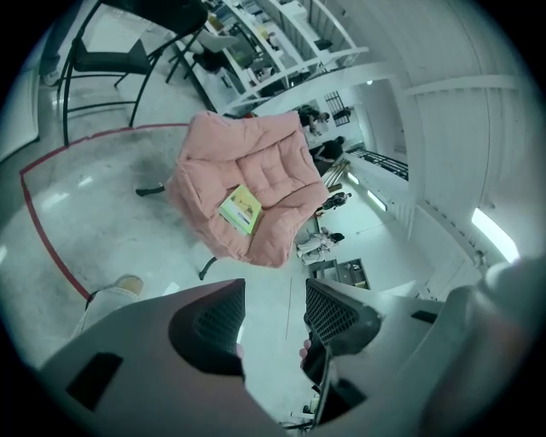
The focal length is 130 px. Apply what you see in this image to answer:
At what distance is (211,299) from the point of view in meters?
0.061

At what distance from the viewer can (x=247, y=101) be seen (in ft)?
4.134

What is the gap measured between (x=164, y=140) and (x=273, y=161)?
0.840 m

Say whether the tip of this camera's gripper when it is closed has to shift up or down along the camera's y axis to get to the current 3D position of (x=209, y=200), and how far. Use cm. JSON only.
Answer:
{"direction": "up", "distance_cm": 11.1}

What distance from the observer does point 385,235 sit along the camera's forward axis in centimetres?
277.9

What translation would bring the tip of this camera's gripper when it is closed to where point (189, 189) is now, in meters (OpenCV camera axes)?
(-0.290, -0.144, 0.271)

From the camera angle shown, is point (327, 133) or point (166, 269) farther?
point (327, 133)

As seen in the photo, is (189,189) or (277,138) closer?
(189,189)

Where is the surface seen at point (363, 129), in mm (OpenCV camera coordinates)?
(3201, -3160, 3624)

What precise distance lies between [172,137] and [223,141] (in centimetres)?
81.8

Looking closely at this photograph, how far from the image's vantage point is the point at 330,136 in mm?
3211

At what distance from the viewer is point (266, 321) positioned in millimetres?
1061

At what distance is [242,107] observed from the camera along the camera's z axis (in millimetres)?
1519

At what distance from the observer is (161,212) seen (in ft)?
1.983

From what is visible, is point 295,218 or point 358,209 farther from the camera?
point 358,209

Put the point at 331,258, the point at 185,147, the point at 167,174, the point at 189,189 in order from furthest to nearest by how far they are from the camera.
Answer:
1. the point at 331,258
2. the point at 167,174
3. the point at 189,189
4. the point at 185,147

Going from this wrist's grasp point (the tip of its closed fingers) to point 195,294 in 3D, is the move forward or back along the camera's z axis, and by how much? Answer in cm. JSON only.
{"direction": "back", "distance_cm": 5.0}

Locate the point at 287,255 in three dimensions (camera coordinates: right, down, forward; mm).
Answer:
(48, 153, 488)

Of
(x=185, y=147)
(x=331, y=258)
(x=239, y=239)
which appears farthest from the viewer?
(x=331, y=258)

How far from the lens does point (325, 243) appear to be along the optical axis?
2.563 meters

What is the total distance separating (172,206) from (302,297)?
89.10 inches

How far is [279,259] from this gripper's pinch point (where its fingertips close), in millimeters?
375

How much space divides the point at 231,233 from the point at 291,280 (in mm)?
1726

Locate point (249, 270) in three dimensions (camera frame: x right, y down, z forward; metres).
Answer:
(-0.236, 0.506, 1.146)

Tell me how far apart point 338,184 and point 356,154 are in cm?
230.8

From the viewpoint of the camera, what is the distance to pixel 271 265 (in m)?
0.464

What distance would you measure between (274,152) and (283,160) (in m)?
0.081
